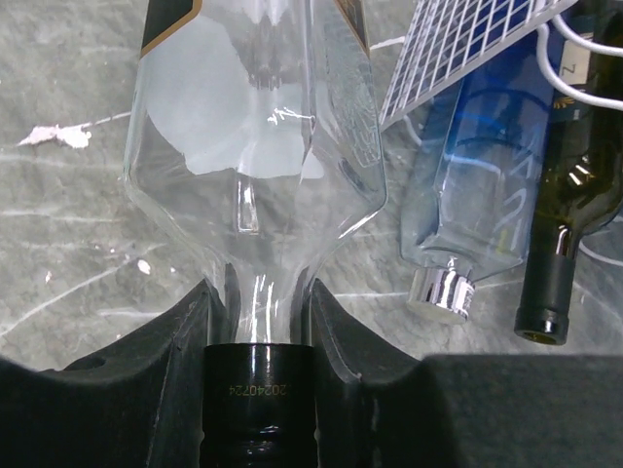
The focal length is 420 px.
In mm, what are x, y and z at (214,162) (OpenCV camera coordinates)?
(-29, -21, 124)

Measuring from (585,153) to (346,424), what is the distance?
1.007ft

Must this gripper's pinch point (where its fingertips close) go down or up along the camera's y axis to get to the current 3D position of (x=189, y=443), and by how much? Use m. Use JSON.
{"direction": "down", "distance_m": 0.030}

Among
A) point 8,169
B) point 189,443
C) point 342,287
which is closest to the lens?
point 189,443

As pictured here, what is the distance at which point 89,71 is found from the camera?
22.7cm

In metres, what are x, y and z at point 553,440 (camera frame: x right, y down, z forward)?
(0.017, 0.014, 0.031)

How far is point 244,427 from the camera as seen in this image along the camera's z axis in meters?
0.097

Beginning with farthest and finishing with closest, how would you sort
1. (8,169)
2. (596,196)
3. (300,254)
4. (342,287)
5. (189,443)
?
1. (596,196)
2. (342,287)
3. (8,169)
4. (300,254)
5. (189,443)

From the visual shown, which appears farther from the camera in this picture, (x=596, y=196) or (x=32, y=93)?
(x=596, y=196)

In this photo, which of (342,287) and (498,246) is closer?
(498,246)

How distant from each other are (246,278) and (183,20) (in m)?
0.087

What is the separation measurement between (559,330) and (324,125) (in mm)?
226

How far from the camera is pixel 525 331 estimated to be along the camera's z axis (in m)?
0.281

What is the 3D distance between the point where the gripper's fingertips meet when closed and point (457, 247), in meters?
0.132

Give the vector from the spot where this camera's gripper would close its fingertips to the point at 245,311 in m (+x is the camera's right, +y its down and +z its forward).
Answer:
(-0.001, 0.003, -0.037)

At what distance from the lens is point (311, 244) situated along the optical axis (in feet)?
0.414

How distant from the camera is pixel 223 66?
5.10 inches

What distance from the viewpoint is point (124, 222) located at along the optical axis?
22.2 cm

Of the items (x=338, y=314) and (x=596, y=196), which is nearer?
(x=338, y=314)

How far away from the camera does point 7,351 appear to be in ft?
0.620

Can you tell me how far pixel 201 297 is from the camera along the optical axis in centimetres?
11.7

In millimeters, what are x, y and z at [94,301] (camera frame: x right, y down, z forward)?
(-112, 35, 209)

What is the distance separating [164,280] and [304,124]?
13.8cm

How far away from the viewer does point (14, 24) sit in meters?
0.214

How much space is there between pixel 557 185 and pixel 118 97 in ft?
0.945

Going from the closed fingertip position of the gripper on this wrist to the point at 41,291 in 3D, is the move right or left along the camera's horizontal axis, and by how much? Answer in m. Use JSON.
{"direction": "left", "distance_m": 0.117}

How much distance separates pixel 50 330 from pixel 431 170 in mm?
226
